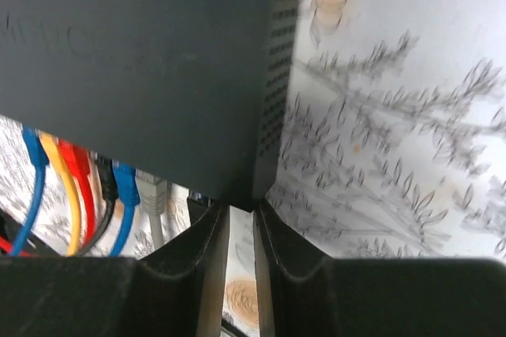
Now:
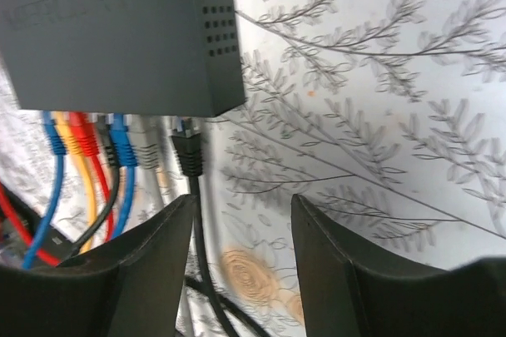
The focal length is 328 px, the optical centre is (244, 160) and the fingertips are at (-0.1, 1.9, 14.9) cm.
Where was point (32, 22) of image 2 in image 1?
[26, 39]
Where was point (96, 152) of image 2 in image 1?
[86, 175]
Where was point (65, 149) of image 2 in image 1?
[47, 162]
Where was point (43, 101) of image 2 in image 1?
[30, 120]
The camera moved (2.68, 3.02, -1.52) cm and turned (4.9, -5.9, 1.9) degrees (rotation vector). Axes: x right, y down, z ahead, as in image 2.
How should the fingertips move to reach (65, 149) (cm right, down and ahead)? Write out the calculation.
Match in image 1: (47, 162)
Lens distortion: small
Without the rotation = (47, 162) rotated by (-4.9, 5.9, -1.9) degrees = (90, 195)
Shift in y = 195 - 149 = 46 px
Pixels from centre = 195 - 160 = 35 px
Depth = (focal length × move down - pixels from centre × move ahead) / shift = (328 × 3.02 - 35 × (-1.52)) / 46 = (990.56 - (-53.2)) / 46 = 1043.76 / 46 = 22.7 cm
Right of the camera = (x - centre x) × depth / focal length = (65 - 244) × 22.7 / 328 = -12.4 cm
Down from the camera = (y - centre y) × depth / focal length = (149 - 160) × 22.7 / 328 = -0.8 cm
Offset = (right, down, depth) - fingertips = (-12.4, -0.8, 22.7) - (-0.1, 1.9, 14.9) = (-12.3, -2.7, 7.8) cm
Is that point where the fingertips would close? no
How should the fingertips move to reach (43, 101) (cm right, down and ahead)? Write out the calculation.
Match in image 1: (30, 120)
Lens distortion: small
Without the rotation = (30, 120) rotated by (-4.9, 5.9, -1.9) degrees = (76, 156)
Shift in y = 156 - 101 = 55 px
Pixels from centre = 156 - 160 = -4 px
Depth = (focal length × move down - pixels from centre × move ahead) / shift = (328 × 3.02 - (-4) × (-1.52)) / 55 = (990.56 - 6.08) / 55 = 984.48 / 55 = 17.9 cm
Right of the camera = (x - centre x) × depth / focal length = (43 - 244) × 17.9 / 328 = -11.0 cm
Down from the camera = (y - centre y) × depth / focal length = (101 - 160) × 17.9 / 328 = -3.2 cm
Offset = (right, down, depth) - fingertips = (-11.0, -3.2, 17.9) - (-0.1, 1.9, 14.9) = (-10.9, -5.1, 3.0) cm
Is that point where the fingertips would close? no
